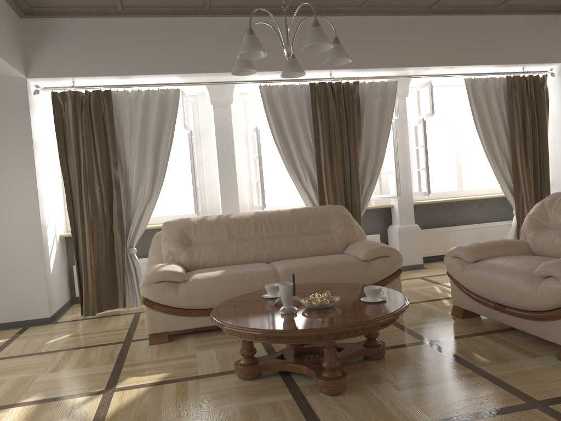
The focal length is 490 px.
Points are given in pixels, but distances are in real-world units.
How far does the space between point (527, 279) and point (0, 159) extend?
4440mm

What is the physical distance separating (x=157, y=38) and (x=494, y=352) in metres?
3.98

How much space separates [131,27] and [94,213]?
1838 mm

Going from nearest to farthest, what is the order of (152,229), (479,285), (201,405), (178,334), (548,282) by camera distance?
1. (201,405)
2. (548,282)
3. (479,285)
4. (178,334)
5. (152,229)

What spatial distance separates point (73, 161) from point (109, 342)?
1.89m

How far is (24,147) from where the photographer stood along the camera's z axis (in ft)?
14.8

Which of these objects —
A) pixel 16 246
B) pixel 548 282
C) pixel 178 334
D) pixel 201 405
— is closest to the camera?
pixel 201 405

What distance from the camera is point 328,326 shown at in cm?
235

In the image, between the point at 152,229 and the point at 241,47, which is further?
the point at 152,229

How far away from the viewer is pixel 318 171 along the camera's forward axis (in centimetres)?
521

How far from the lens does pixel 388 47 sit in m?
5.22

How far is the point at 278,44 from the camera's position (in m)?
4.98

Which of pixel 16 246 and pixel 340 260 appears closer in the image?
pixel 340 260

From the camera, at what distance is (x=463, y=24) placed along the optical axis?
5.40 meters

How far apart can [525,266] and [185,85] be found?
11.6ft

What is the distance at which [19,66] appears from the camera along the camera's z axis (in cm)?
432

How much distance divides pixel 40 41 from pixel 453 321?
4.35m

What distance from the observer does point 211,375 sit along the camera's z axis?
2913 mm

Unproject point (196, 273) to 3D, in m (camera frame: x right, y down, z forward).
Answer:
(-0.66, 0.50, 3.81)

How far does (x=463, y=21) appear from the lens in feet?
17.7

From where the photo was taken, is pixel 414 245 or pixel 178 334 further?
pixel 414 245

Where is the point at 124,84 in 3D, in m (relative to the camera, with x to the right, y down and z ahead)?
(-1.53, -1.24, 4.78)

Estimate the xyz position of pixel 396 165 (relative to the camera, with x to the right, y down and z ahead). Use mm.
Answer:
(1353, -525, 5648)
